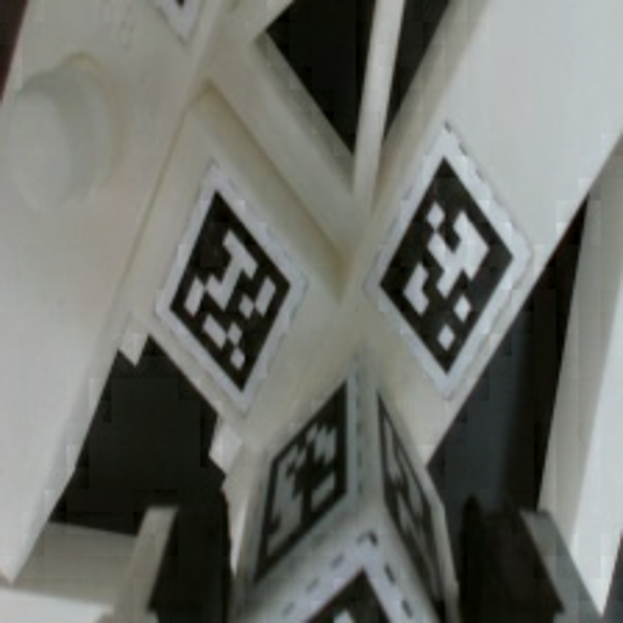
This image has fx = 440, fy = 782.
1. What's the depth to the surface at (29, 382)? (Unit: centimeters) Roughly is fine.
The surface at (29, 382) sits about 10 cm away.
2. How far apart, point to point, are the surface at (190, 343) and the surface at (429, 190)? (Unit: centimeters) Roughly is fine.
6 cm
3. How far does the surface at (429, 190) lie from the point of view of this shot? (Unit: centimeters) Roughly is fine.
I'd say 9 cm.
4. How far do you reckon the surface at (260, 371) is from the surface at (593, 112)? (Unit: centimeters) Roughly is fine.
About 8 cm, straight-line.
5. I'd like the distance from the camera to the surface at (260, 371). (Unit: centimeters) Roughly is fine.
Around 10 cm.
